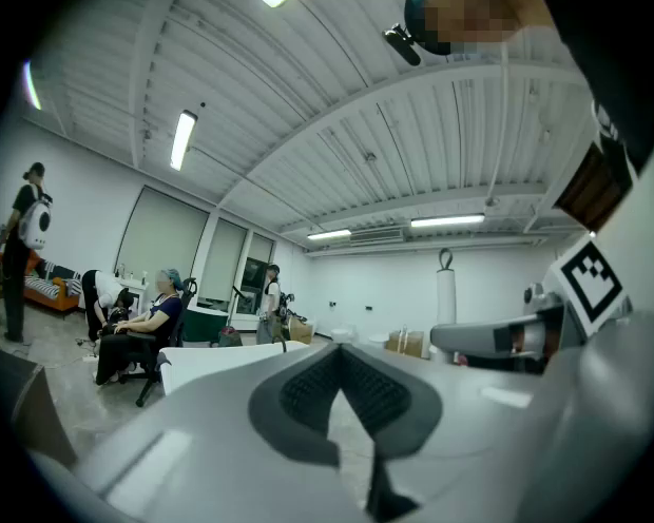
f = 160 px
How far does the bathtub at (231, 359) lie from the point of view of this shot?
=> The bathtub at (231, 359) sits 3.6 ft from the camera.
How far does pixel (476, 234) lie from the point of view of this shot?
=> Pixel (476, 234) sits 8.5 ft from the camera.
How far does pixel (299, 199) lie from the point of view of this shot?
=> Pixel (299, 199) sits 9.3 ft from the camera.
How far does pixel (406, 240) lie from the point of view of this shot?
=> Pixel (406, 240) sits 11.4 ft from the camera.
